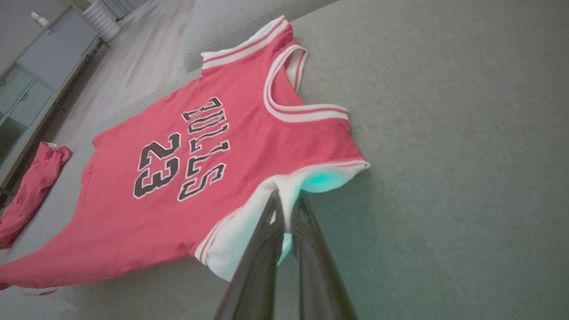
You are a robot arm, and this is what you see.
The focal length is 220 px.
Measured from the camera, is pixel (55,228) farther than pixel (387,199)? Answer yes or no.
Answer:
yes
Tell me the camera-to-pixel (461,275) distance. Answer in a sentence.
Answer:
In camera coordinates, pixel (461,275) has a depth of 14.9 cm.
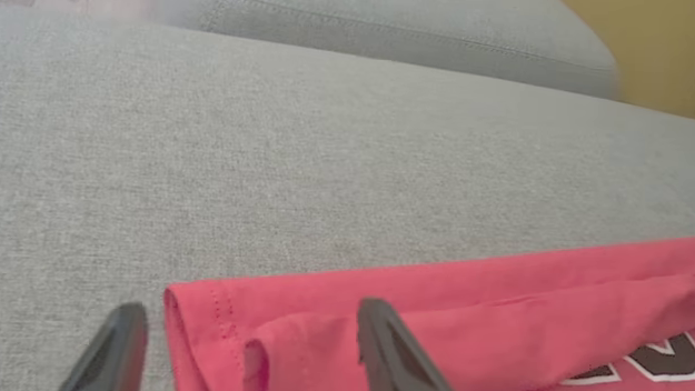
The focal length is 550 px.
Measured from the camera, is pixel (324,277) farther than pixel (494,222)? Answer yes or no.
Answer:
no
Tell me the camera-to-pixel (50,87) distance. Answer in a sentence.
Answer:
In camera coordinates, pixel (50,87) has a depth of 25.7 cm.
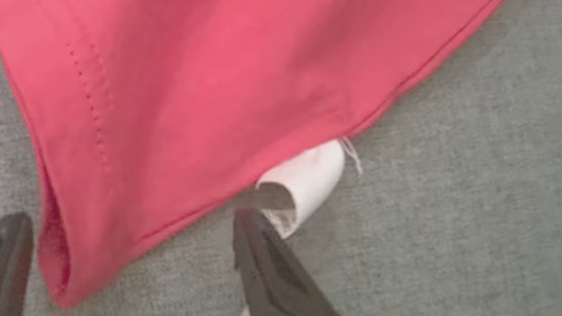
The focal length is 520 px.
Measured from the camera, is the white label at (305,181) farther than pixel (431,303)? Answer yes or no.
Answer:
no
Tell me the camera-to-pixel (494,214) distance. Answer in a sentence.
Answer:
In camera coordinates, pixel (494,214) has a depth of 15.8 cm.
